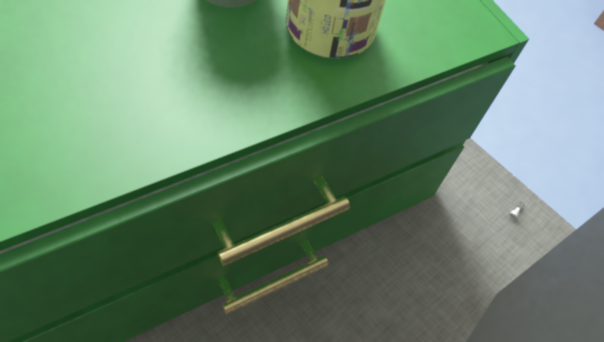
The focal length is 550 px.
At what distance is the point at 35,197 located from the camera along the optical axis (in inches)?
13.78

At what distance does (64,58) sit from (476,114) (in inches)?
14.11

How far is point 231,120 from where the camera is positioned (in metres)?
0.40

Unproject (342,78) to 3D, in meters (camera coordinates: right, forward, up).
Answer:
(0.032, 0.426, 0.072)

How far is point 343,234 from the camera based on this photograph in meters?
0.62

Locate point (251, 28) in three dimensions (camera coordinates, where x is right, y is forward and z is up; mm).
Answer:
(-41, 443, 115)

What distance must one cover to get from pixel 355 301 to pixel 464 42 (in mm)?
301

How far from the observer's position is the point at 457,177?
70.4 centimetres

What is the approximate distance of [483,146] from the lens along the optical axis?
5.950ft

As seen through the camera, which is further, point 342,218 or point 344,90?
point 342,218

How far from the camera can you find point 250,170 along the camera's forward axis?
39.1 centimetres

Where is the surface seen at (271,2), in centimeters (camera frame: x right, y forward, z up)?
(-2.5, 46.1, 14.1)

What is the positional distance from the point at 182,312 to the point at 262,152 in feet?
0.81

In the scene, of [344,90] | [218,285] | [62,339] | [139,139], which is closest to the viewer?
[139,139]

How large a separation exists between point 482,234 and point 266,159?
372mm

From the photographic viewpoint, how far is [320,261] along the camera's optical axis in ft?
1.80

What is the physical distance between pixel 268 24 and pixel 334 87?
81 millimetres

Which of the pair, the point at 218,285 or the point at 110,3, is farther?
the point at 218,285

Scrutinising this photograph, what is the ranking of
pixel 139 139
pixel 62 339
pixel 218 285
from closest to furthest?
pixel 139 139
pixel 62 339
pixel 218 285

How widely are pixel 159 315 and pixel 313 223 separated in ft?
0.68

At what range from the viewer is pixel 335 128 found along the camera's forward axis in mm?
416

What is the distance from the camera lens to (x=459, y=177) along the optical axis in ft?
2.31

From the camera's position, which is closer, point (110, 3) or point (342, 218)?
point (110, 3)
